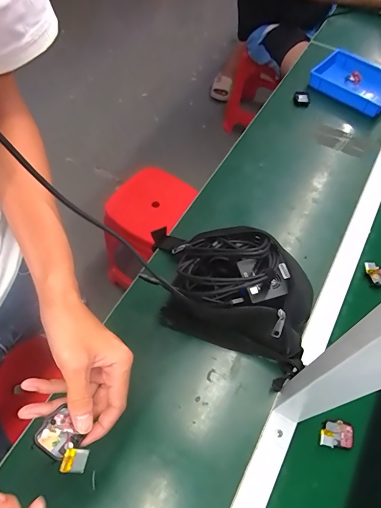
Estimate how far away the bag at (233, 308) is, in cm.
53.8
